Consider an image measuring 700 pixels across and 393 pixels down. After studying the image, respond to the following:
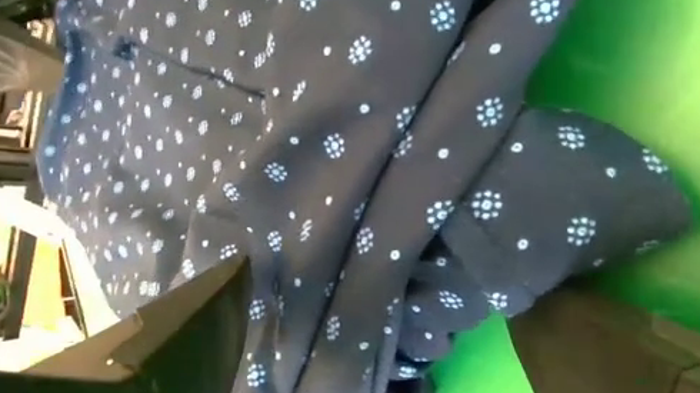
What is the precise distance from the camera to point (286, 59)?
0.10 metres

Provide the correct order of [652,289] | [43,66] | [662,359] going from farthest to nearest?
1. [43,66]
2. [652,289]
3. [662,359]

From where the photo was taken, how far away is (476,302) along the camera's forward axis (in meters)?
0.09

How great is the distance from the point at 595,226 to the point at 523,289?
16 mm

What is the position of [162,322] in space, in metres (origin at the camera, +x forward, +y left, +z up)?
(0.068, 0.028, -0.019)

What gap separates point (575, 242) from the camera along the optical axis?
8.0 cm

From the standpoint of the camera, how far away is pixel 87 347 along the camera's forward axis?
6.1cm

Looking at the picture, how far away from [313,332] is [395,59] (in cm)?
6.0

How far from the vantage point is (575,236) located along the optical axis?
0.263ft

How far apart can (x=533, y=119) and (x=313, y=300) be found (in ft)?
0.19

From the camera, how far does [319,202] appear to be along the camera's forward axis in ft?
0.32

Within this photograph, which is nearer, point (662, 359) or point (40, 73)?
point (662, 359)

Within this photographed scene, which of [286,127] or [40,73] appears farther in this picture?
[40,73]

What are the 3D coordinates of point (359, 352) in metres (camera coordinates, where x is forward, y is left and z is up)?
(0.097, -0.002, -0.033)

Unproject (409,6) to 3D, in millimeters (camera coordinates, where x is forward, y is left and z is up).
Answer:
(86, -11, 35)

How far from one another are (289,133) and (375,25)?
0.095ft

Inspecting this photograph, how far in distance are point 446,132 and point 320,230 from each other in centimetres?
3.3

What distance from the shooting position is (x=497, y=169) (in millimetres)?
84

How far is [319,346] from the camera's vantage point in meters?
0.10

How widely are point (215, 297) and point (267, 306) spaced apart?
3.0 centimetres

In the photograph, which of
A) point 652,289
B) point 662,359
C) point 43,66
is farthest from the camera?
point 43,66

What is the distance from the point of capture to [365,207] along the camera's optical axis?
3.77 inches

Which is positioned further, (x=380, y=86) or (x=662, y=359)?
(x=380, y=86)
